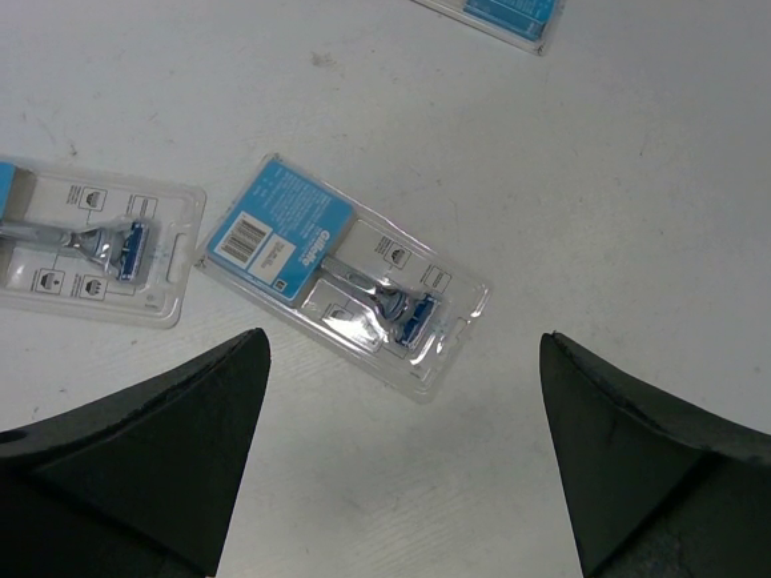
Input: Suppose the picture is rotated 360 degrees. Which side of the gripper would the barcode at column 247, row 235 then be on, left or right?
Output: left
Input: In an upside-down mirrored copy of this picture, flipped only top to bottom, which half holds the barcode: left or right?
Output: left
